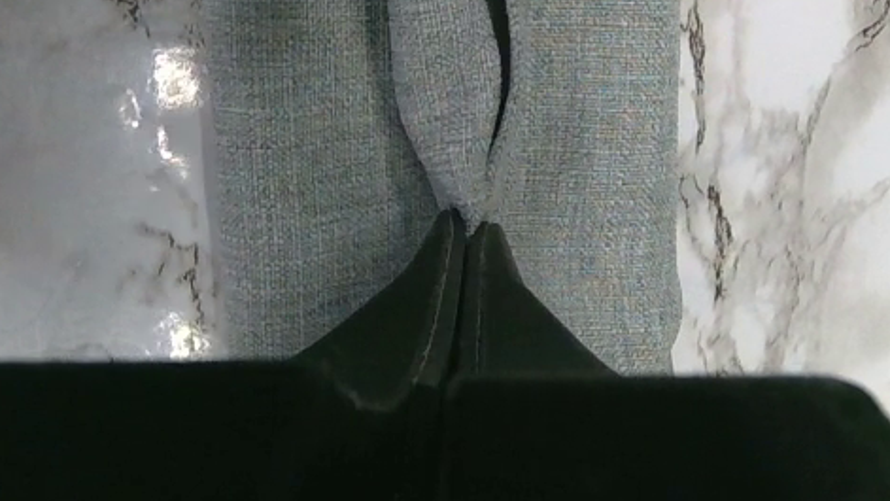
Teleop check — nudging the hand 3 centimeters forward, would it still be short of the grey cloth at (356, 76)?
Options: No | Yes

No

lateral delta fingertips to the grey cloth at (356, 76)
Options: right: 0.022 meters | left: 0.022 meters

left: 0.022 meters

